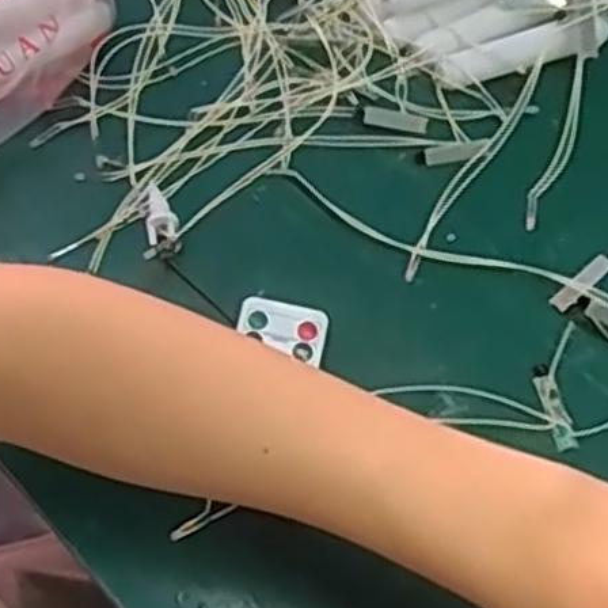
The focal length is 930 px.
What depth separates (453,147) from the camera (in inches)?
18.59

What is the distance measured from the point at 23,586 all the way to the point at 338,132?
1.287 ft

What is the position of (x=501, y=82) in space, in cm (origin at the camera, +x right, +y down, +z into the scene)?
(9.9, -11.4, 49.0)

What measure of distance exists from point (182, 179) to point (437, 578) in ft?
0.774

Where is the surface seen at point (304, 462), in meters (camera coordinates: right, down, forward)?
(-0.001, 0.048, 0.294)

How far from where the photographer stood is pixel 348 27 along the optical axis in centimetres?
48.9

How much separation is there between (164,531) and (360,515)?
110 millimetres

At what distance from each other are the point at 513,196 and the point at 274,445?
0.225 m

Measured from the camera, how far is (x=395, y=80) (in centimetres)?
48.0

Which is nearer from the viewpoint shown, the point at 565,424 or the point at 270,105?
the point at 565,424

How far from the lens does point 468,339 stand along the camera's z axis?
1.407 ft

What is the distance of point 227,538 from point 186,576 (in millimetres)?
22

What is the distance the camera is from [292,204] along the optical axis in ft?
1.483

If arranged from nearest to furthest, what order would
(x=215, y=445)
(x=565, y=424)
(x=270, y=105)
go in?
(x=215, y=445), (x=565, y=424), (x=270, y=105)

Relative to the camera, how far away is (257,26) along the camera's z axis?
48.4 centimetres

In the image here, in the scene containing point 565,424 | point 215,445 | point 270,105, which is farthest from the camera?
point 270,105

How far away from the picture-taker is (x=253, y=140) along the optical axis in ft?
1.537

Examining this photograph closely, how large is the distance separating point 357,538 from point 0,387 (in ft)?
0.402

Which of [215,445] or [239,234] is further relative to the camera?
[239,234]

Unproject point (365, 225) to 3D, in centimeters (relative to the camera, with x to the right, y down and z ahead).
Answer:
(2.8, -3.8, 44.9)

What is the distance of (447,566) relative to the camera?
0.295m

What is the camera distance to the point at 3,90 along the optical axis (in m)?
0.437
